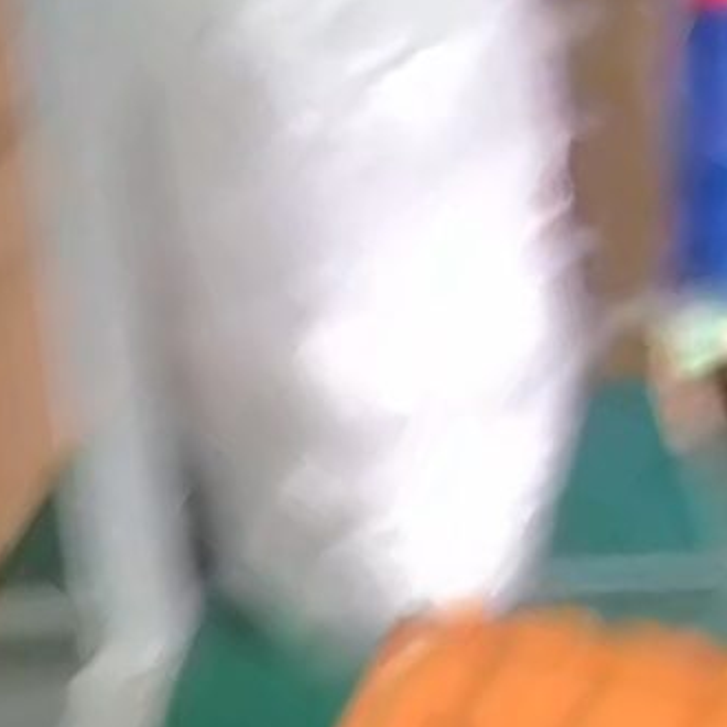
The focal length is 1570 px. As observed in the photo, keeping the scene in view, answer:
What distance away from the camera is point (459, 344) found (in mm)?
794

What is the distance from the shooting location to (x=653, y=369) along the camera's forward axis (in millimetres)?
2628

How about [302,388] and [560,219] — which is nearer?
[302,388]

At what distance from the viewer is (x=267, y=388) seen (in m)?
0.737

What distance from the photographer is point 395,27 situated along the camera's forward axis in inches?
29.27

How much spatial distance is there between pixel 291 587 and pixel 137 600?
81 millimetres

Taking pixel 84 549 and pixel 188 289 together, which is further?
pixel 84 549

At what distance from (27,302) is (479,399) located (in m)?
0.233

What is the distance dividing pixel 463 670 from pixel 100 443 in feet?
0.899

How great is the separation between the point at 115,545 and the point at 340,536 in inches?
4.59

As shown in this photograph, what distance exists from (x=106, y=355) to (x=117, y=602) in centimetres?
13.7

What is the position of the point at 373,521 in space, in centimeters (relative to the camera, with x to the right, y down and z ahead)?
(0.5, 7.7, 76.6)

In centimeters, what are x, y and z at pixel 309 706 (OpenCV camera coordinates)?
(-2.7, 17.1, 79.0)

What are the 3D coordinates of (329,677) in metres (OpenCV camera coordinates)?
(-0.017, 0.158, 0.797)

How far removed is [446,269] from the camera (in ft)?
2.548

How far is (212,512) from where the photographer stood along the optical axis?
0.781m

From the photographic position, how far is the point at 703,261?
2545 mm

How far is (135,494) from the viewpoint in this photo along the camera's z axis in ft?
2.565

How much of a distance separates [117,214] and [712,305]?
210.8 centimetres

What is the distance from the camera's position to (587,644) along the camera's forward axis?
56.9 cm
